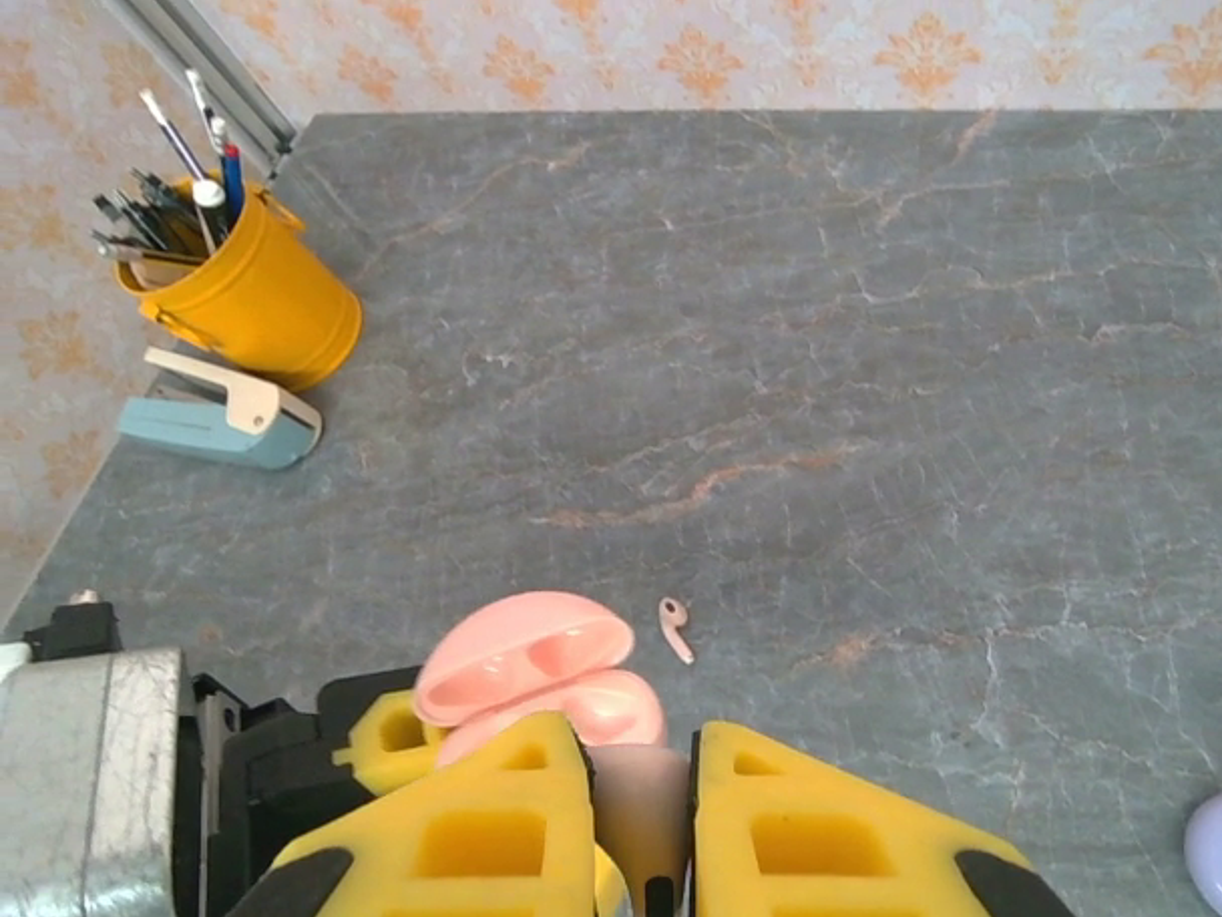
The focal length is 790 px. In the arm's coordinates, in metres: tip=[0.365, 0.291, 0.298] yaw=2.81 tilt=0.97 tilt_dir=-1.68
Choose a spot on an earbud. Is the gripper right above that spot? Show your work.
Earbud: pixel (640, 803)
Going straight down, the gripper lands at: (654, 763)
Error right in the picture ≈ -0.001 m
Error up in the picture ≈ -0.004 m
Picture right, in the arm's axes = (cos(yaw), sin(yaw)) = (cos(2.81), sin(2.81)) = (-0.946, 0.326)
Picture up, in the arm's axes = (-sin(yaw), cos(yaw)) = (-0.326, -0.946)
Move = error right × picture right + error up × picture up = -0.001 × (-0.946, 0.326) + (-0.004) × (-0.326, -0.946) = (0.002, 0.003) m
Target = tip + move = (0.365, 0.291) + (0.002, 0.003) = (0.367, 0.294) m
Distance to move = √(0.002² + 0.003²) = 0.004 m
Lined up (within 0.02 m)? 0.004 < 0.02, so yes
